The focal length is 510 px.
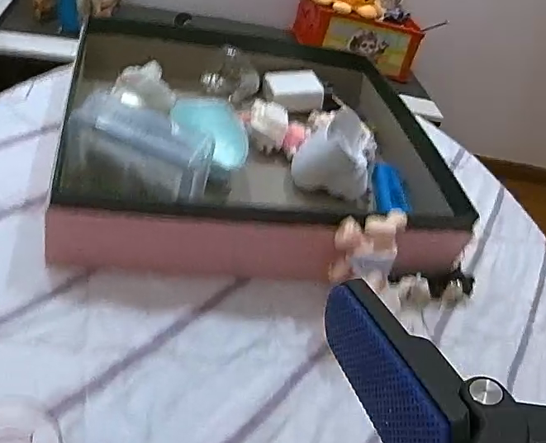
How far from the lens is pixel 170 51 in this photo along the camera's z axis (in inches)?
17.27

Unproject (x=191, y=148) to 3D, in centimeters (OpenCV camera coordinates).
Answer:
(-4.8, -4.3, 29.7)

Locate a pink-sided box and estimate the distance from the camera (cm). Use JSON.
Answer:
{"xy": [190, 247], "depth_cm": 28.8}

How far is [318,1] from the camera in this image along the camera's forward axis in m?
1.227

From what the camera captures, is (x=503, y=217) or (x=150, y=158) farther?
(x=503, y=217)

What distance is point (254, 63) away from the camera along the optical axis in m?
0.468

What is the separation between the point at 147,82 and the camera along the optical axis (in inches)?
13.99

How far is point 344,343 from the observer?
0.114 metres

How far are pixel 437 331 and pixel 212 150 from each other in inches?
7.74

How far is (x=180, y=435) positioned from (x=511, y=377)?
0.231 metres

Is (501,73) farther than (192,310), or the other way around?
(501,73)

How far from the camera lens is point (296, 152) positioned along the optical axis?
1.293 feet

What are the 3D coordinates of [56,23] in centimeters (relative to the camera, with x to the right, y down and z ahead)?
(-52.8, -49.6, 112.0)

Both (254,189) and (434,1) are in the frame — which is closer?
(254,189)

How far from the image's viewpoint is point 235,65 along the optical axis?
0.441 m

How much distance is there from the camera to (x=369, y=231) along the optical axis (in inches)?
11.21

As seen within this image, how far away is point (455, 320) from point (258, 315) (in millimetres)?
149
